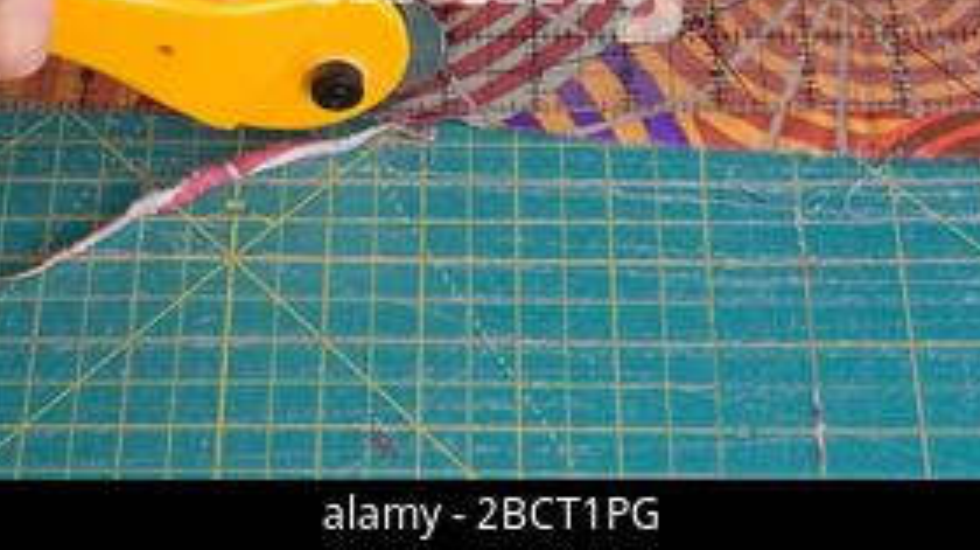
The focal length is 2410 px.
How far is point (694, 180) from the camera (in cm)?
66.7
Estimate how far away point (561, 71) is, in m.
0.684
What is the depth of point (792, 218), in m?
0.661
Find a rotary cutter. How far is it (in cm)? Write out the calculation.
Position in the image: (243, 43)
Opposite edges: (54, 19), (439, 68)
Apparent size = sqrt((439 - 54)**2 + (68 - 19)**2) = 388 px
Actual size ~ 10.3 cm
Distance = focal length * actual size / apparent size = 2410 * 10.3 / 388 = 64.0 cm
